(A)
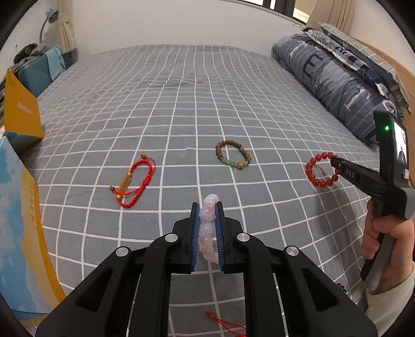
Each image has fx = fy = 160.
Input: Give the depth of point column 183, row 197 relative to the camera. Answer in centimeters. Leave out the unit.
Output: 19.6
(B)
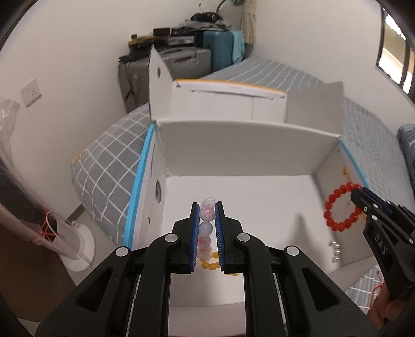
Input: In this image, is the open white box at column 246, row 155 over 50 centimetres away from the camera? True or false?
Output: False.
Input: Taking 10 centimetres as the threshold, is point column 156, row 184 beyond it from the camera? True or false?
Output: True.
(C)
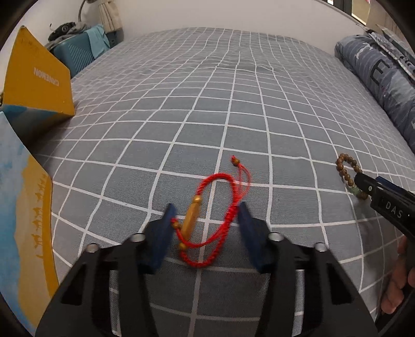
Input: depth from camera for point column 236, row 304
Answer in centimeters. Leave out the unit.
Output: 7.4
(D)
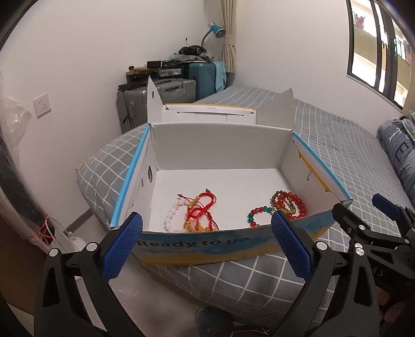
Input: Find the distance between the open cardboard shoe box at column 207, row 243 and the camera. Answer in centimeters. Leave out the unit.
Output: 16.1
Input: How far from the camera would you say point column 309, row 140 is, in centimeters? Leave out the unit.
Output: 62.7
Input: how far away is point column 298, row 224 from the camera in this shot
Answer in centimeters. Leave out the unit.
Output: 16.8
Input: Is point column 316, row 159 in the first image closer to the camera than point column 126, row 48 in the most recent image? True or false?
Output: True.
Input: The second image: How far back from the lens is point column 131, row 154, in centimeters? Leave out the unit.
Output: 31.1
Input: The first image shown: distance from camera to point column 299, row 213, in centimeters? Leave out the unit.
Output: 19.7
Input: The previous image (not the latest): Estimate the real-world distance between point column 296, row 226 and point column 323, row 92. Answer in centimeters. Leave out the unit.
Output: 40.0
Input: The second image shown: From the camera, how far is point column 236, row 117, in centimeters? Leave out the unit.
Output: 41.9
